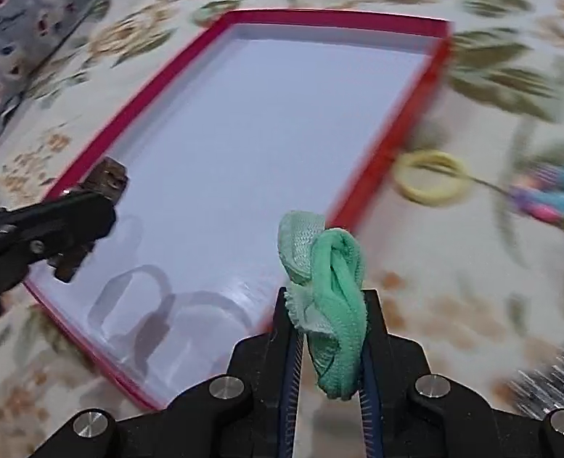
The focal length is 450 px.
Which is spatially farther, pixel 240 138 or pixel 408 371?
pixel 240 138

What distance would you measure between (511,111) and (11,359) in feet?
1.172

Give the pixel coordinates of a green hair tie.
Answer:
(332, 291)

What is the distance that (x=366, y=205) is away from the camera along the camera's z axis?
0.227 meters

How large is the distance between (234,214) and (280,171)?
3.8 centimetres

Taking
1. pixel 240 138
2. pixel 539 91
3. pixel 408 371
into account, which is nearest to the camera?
pixel 408 371

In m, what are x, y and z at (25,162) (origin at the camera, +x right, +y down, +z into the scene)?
(-0.305, -0.070, 0.464)

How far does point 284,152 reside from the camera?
277 millimetres

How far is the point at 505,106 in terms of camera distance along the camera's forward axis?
0.789 feet

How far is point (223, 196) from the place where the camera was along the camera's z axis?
0.900ft

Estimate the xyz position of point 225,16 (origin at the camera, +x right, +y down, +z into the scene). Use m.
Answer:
(-0.055, -0.192, 0.374)

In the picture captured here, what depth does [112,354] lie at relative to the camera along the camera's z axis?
23.5 cm

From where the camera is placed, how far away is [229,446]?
2.73 inches

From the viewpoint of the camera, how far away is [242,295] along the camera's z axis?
227mm

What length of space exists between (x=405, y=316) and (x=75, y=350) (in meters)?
0.185

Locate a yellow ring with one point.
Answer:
(434,180)

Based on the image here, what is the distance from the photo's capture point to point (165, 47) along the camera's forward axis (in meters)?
0.483

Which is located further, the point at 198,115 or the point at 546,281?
the point at 198,115

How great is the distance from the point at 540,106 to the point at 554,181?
0.209ft
